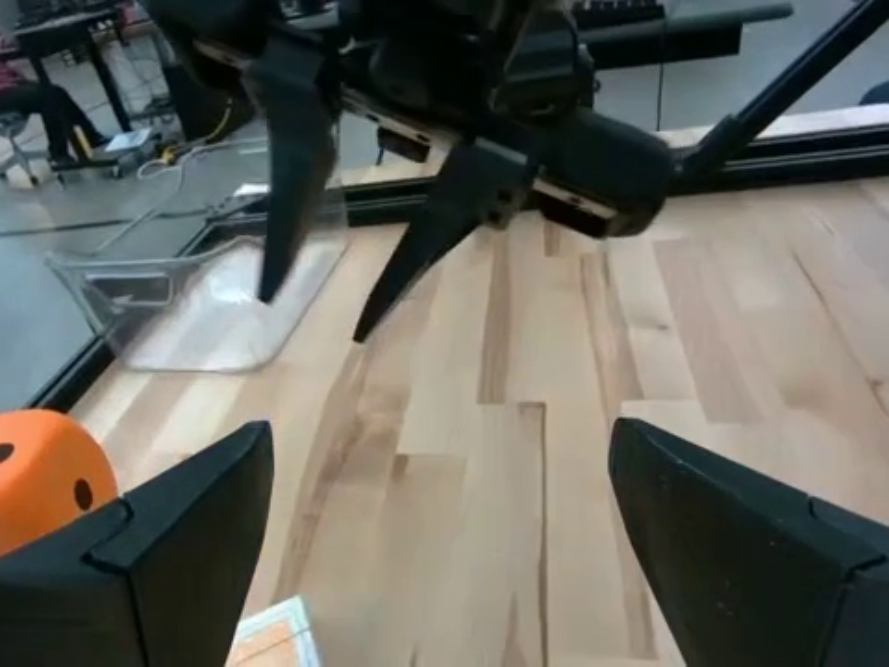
After a 30 centimetres push forward along its pointing axis, is the end effector still shy of the orange die?
Answer:
No
If you want to line up with the orange die, is it a left or a right move?
Answer:
Left
As viewed from the wrist camera, by how much is the orange die above or below the gripper's line?
Answer:
Down by 10.6 centimetres
